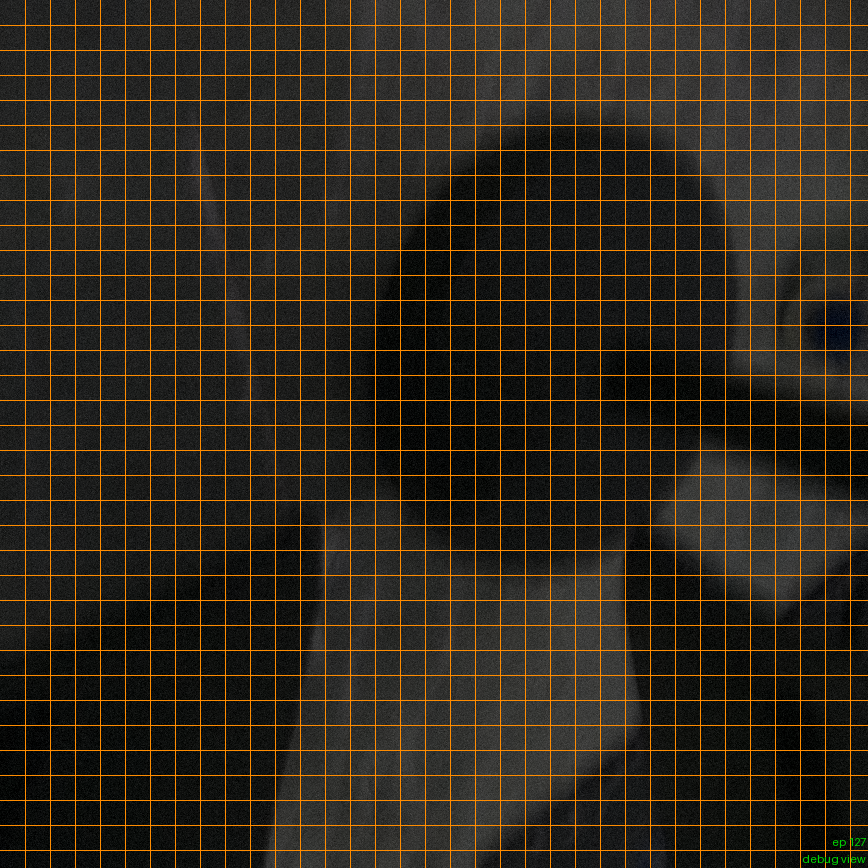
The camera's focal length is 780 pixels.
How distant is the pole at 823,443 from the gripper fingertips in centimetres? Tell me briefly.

About 6.7 cm from the pole at 823,443.

